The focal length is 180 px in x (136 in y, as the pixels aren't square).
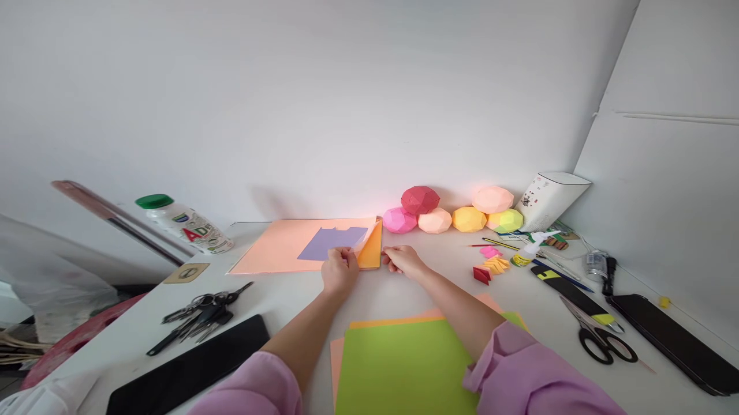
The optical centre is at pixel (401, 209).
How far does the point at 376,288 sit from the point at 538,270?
1.173 feet

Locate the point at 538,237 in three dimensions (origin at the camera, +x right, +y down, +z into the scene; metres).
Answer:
(0.276, 0.074, 0.371)

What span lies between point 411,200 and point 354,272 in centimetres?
23.1

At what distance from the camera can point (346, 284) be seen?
0.334 metres

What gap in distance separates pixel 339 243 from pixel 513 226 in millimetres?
460

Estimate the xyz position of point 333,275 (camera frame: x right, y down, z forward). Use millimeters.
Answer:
(-124, 158, 333)

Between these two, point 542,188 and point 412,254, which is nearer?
point 412,254

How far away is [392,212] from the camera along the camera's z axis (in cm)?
47.5

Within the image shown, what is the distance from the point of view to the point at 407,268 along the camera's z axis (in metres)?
0.353

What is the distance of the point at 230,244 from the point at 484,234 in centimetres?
67.2

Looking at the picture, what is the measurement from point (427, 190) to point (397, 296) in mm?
297

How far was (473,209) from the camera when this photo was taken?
0.495 m

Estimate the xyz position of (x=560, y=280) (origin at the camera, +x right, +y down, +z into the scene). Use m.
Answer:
(0.334, 0.197, 0.388)

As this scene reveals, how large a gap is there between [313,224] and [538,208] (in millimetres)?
608

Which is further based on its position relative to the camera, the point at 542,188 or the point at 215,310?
the point at 542,188

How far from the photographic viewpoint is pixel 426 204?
1.378ft

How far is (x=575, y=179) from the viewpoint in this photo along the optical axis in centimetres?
42.5

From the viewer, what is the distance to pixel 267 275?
40.1 centimetres

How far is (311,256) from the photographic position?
440 mm

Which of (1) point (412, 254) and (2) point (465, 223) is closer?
(1) point (412, 254)

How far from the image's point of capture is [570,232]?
1.763 feet
